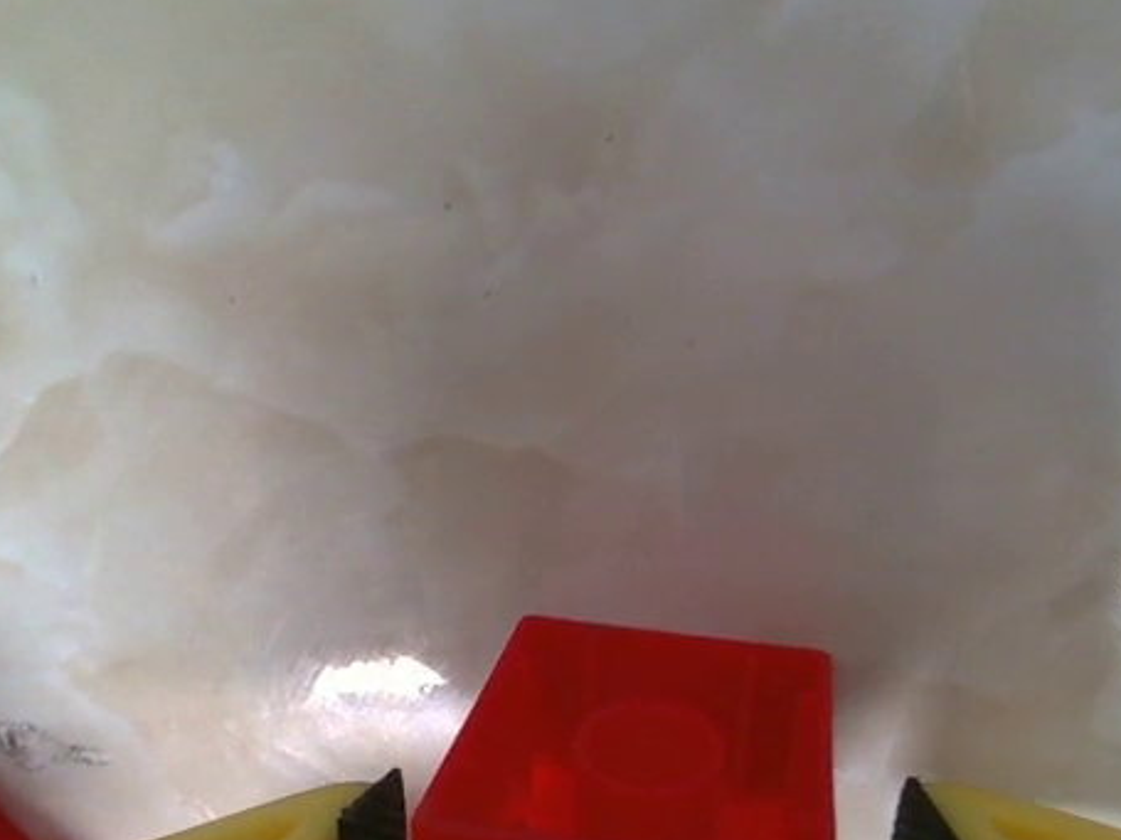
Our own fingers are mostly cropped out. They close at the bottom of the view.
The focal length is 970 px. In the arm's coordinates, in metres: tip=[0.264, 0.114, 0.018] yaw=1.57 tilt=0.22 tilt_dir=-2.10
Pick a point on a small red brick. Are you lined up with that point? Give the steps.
Small red brick: pixel (636, 836)
Spot straight below the gripper: (647, 829)
Error right in the image ≈ 0.002 m
Error up in the image ≈ 0.010 m
Image right, in the arm's axes = (cos(yaw), sin(yaw)) = (cos(1.57), sin(1.57)) = (0.001, 1.000)
Image up, in the arm's axes = (-sin(yaw), cos(yaw)) = (-1.000, 0.001)
Move = error right · image right + error up · image up = 0.002 · (0.001, 1.000) + 0.010 · (-1.000, 0.001) = (-0.010, 0.002) m
Goal = tip + move = (0.264, 0.114) + (-0.010, 0.002) = (0.254, 0.116) m
Length of the move = √((-0.010)² + 0.002²) = 0.010 m
Lined up (within 0.02 m)? 0.010 < 0.02, so yes
